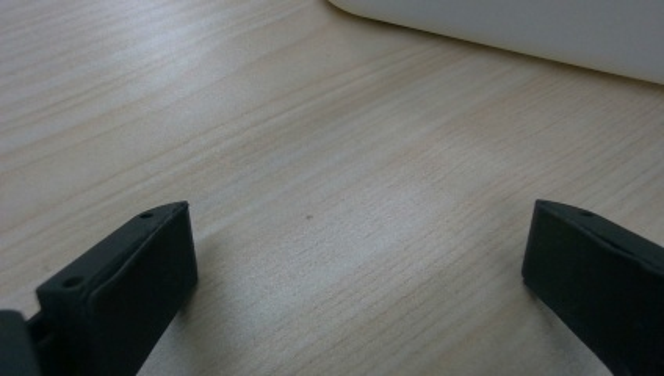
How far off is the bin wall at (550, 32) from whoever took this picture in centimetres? The camera is 13.2 centimetres from the bin wall at (550, 32).
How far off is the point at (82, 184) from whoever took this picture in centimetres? The camera is 11.0 centimetres from the point at (82, 184).
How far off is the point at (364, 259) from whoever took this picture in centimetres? The camera is 9.9 centimetres from the point at (364, 259).
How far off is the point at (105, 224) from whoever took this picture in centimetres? The camera is 10.3 centimetres from the point at (105, 224).
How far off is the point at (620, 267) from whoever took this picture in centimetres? The camera is 6.0 centimetres from the point at (620, 267).
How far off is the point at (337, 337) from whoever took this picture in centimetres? The camera is 8.9 centimetres from the point at (337, 337).
